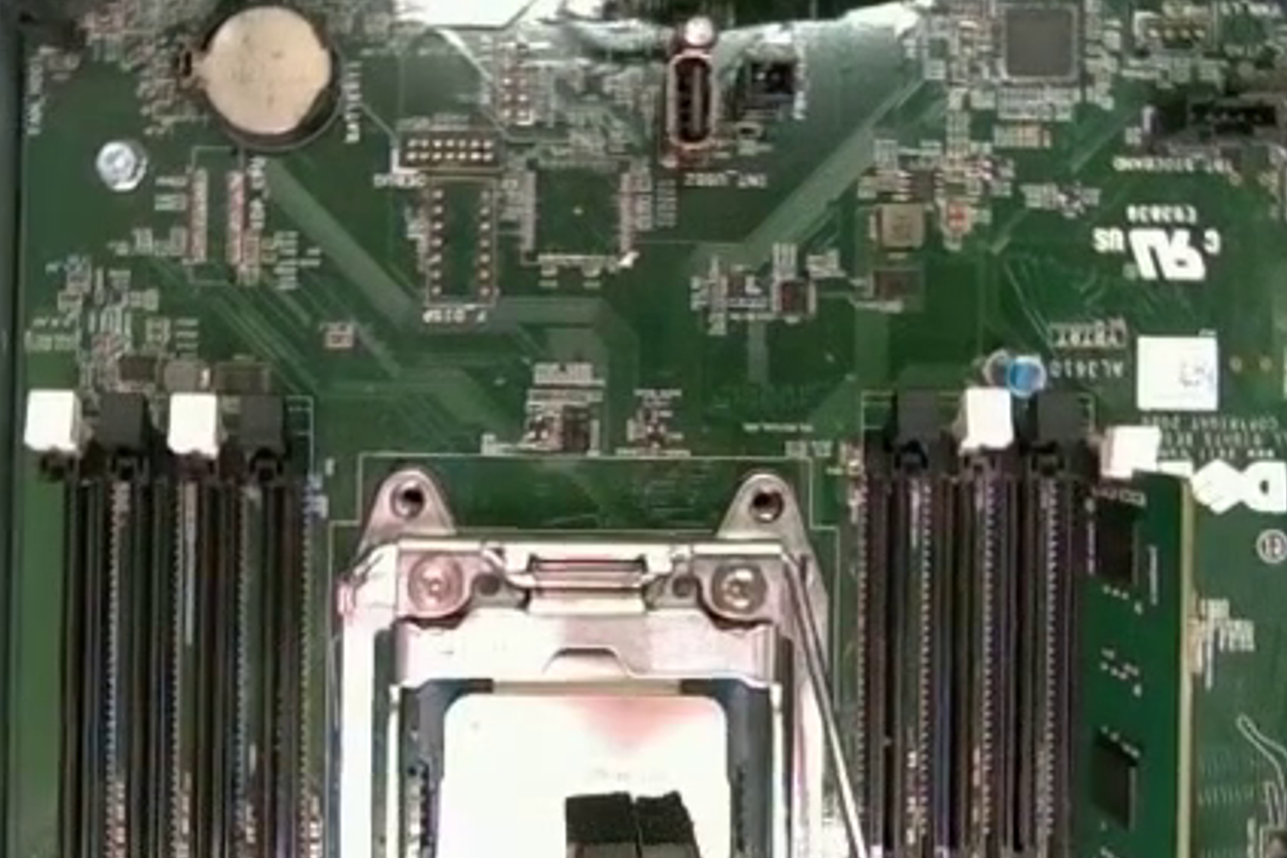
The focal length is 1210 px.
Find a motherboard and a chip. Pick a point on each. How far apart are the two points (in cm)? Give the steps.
Motherboard: at (920, 418), depth ~ 17.4 cm
Chip: at (1042, 31), depth ~ 19.3 cm
Offset in the image plane ~ 6.6 cm
Depth offset = 19.3 - 17.4 = 1.9 cm
Distance = sqrt(offset in the image plane**2 + depth offset**2) = sqrt(6.6**2 + 1.9**2) = 6.9 cm
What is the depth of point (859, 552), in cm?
19.0
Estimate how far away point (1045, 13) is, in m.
0.19
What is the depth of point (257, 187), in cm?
19.1
